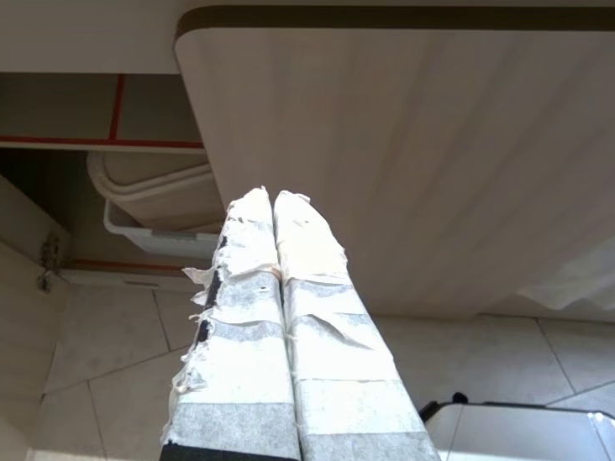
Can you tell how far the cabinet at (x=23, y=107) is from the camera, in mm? 719 millimetres
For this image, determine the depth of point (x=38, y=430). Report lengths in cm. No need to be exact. 105 centimetres
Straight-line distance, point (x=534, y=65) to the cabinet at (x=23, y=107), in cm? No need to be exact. 65 centimetres
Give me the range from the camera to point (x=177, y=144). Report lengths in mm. 716 millimetres
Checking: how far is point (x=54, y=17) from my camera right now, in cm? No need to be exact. 31 centimetres
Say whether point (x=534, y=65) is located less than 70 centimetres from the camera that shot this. yes
